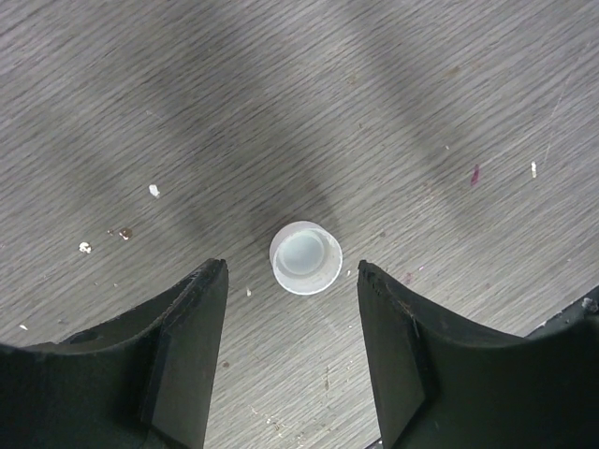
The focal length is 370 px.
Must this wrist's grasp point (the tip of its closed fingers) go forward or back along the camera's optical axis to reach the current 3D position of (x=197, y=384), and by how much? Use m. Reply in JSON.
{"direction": "back", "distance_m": 0.045}

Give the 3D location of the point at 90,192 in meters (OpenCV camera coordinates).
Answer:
(-0.083, -0.014, 0.145)

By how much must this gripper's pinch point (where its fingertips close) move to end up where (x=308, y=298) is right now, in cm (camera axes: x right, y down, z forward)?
(0.7, 1.7, 3.1)

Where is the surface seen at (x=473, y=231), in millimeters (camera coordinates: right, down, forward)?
(90, 3, 191)

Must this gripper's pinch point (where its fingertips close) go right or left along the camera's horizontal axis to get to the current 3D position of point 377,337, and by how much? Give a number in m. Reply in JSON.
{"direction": "right", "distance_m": 0.027}

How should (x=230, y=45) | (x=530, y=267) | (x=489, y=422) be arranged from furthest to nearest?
(x=530, y=267)
(x=230, y=45)
(x=489, y=422)

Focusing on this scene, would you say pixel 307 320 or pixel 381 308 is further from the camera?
pixel 307 320

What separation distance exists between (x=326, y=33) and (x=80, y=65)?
0.308 feet

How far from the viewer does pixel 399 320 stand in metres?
0.090

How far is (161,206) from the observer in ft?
0.499

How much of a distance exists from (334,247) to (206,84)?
88 millimetres

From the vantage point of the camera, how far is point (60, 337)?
15.8 centimetres

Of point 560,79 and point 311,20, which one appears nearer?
point 311,20

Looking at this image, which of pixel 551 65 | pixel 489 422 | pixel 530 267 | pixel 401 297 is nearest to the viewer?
pixel 489 422

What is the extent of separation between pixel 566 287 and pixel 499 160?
9.9 centimetres

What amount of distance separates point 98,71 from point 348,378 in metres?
0.184

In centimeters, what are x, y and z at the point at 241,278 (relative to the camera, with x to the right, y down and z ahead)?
(-2.7, 2.4, 16.9)

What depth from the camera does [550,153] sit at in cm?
18.9

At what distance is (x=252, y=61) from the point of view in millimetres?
145

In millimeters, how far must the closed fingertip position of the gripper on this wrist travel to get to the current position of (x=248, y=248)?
27

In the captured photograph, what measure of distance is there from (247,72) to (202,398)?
119 millimetres

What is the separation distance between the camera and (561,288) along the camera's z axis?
217 mm

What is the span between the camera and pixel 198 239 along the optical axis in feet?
0.524

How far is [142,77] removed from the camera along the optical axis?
13.8 centimetres

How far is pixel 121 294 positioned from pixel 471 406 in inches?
5.74

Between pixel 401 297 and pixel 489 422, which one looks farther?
pixel 401 297

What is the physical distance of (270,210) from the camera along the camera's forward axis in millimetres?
163
